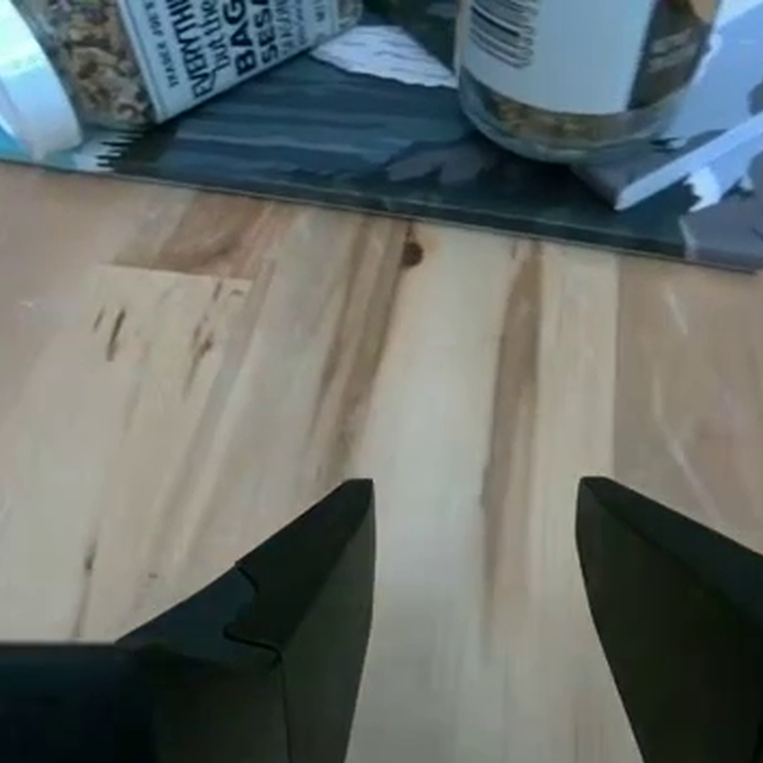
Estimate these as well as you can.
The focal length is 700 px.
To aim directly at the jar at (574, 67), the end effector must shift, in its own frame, up.
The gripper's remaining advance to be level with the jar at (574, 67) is 0.063 metres.
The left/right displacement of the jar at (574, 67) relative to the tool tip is 0.027 metres right.
